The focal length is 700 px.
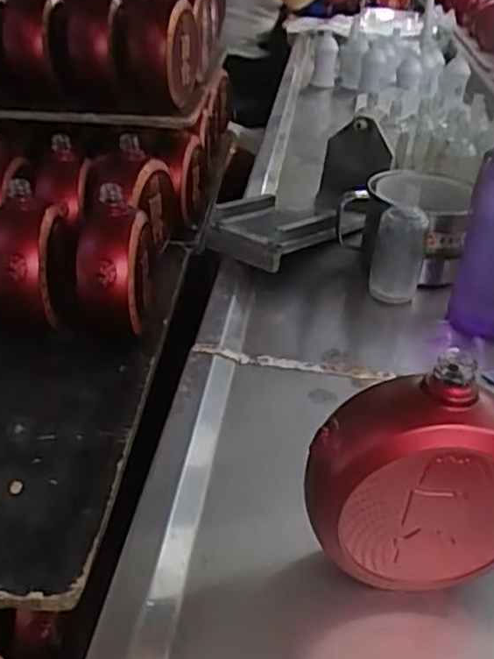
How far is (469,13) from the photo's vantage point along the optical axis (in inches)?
96.22

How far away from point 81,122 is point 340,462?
2.327 ft

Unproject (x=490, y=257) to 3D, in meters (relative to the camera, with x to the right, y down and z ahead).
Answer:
(0.246, -0.072, 0.706)

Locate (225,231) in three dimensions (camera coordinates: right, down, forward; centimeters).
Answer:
(-2.5, -11.3, 82.2)

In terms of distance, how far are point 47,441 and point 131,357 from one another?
13.6cm

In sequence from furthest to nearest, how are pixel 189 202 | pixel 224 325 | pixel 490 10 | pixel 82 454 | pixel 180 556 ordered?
pixel 490 10
pixel 189 202
pixel 224 325
pixel 82 454
pixel 180 556

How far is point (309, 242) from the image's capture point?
2.725ft

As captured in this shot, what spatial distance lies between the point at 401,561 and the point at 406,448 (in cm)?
8.5

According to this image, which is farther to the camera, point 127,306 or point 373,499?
point 127,306

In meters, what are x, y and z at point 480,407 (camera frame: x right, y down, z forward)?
(0.128, 0.043, 0.379)

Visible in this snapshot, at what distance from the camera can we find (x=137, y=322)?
718mm

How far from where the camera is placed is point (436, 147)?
98.4cm

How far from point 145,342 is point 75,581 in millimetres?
298

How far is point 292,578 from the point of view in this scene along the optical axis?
0.454 m

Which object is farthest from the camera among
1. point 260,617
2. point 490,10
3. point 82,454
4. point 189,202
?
point 490,10

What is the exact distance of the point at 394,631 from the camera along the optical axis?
1.438 ft

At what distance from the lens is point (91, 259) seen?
2.253 feet

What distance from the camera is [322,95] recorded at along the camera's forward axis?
164.6 cm

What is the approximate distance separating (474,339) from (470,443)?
15.01 inches

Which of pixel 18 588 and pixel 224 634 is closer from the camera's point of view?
pixel 224 634

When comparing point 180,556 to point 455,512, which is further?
point 180,556

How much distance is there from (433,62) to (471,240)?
1.006 metres

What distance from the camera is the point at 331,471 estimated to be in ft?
1.295
